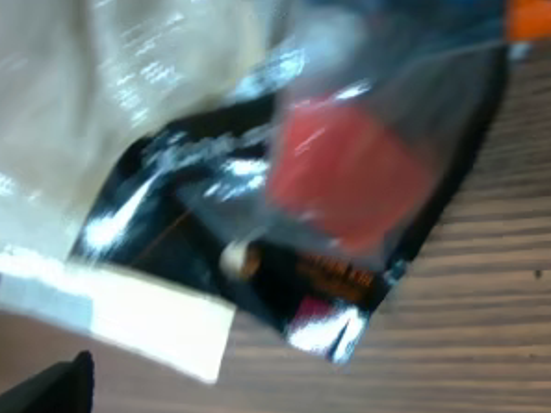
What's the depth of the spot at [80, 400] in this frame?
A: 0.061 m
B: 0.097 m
B

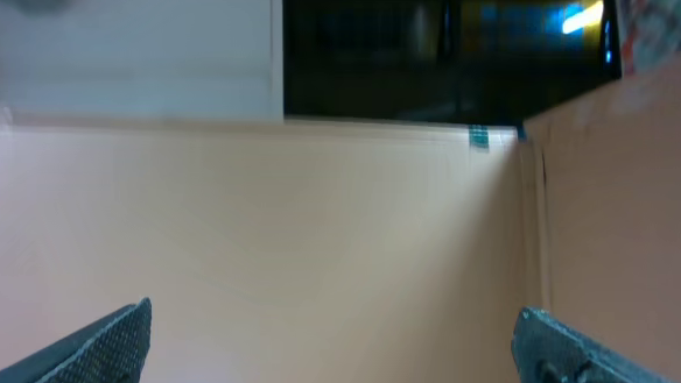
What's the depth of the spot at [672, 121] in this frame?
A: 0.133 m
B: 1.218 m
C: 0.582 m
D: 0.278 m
C

